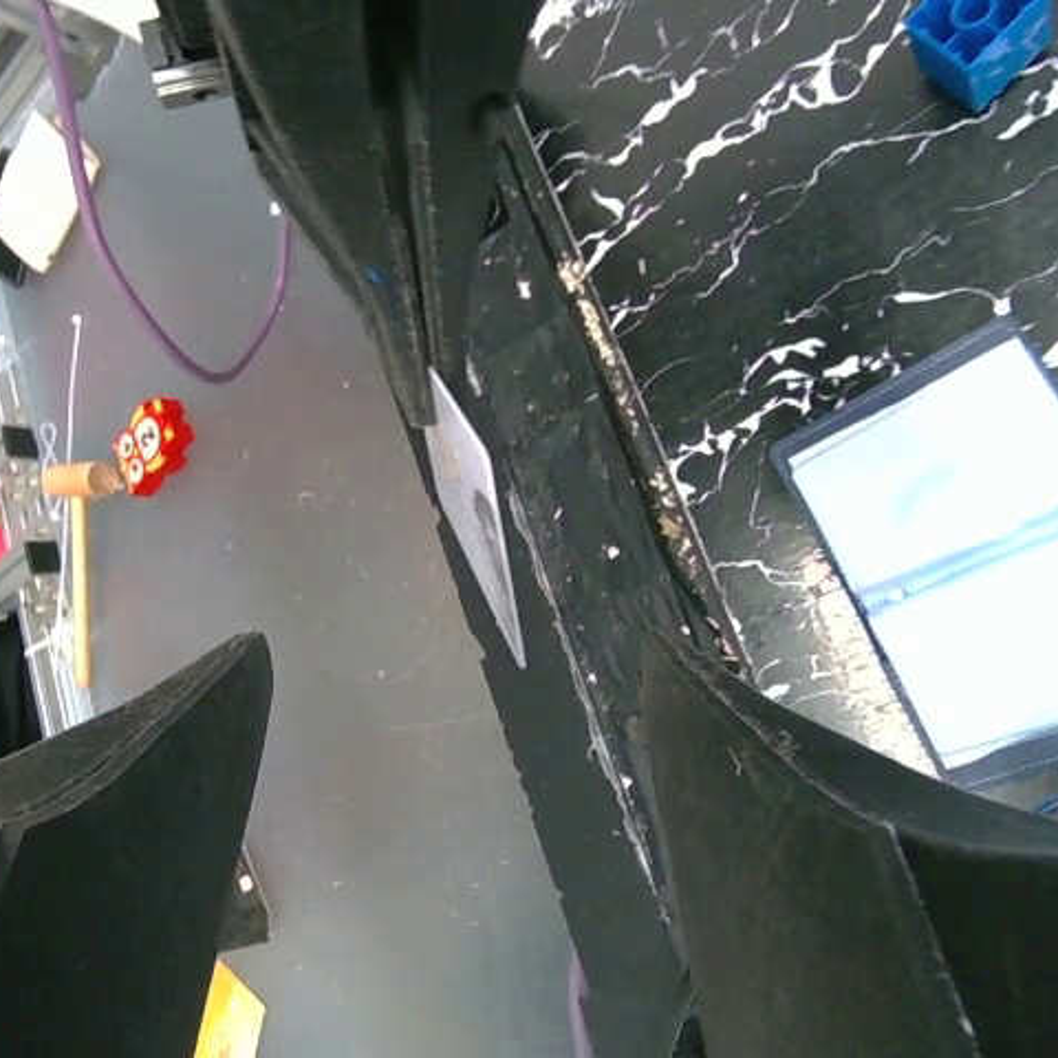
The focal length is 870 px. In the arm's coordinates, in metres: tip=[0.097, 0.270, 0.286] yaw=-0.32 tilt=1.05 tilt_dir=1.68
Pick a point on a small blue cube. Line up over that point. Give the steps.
Small blue cube: at (973, 45)
Spot straight below the gripper: (830, 610)
Gap right in the picture ~ 0.062 m
Gap up in the picture ~ 0.207 m
Picture right, in the arm's axes = (cos(yaw), sin(yaw)) = (cos(-0.32), sin(-0.32)) = (0.949, -0.315)
Picture up, in the arm's axes = (-sin(yaw), cos(yaw)) = (0.315, 0.949)
Move = gap right * picture right + gap up * picture up = 0.062 * (0.949, -0.315) + 0.207 * (0.315, 0.949) = (0.124, 0.177) m
Goal = tip + move = (0.097, 0.270) + (0.124, 0.177) = (0.221, 0.447) m
Distance to move = sqrt(0.124**2 + 0.177**2) = 0.216 m
Lined up to begin with (within 0.02 m)? 0.216 >= 0.02, so no
